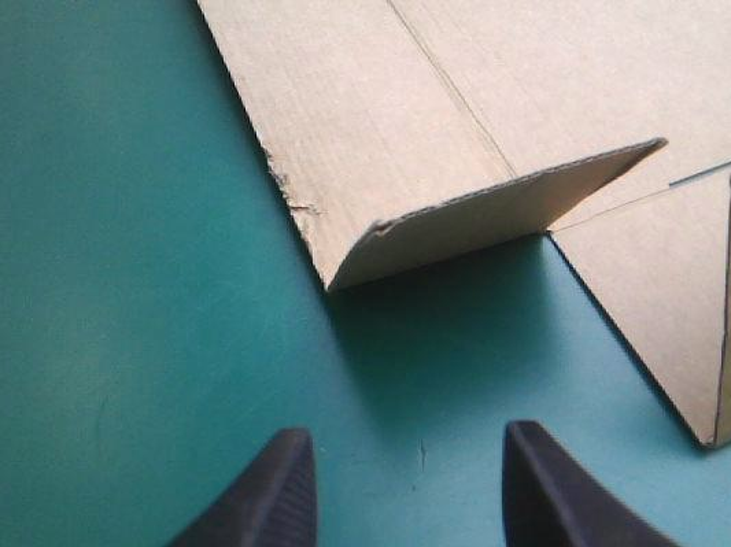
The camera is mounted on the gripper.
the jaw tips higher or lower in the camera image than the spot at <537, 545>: higher
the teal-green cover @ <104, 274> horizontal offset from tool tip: left by 11.7 centimeters
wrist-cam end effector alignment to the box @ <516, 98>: right by 5.5 centimeters and up by 4.5 centimeters
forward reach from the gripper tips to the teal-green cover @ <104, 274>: 15.5 centimeters
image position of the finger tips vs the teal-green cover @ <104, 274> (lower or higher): lower
